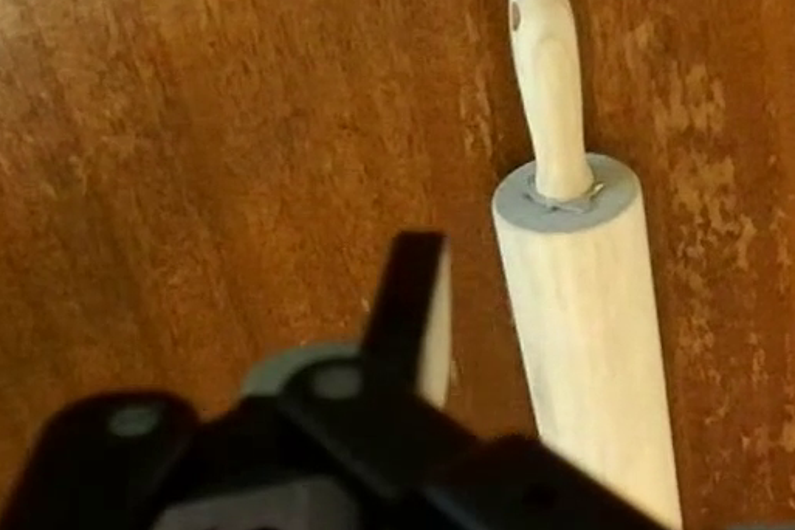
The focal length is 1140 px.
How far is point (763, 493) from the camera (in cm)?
59.6
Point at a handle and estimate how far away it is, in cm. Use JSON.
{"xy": [543, 8], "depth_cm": 38.4}
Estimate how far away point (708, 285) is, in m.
0.515
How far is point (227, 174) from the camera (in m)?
0.421
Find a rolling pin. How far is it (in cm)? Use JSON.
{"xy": [569, 194], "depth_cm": 42.5}
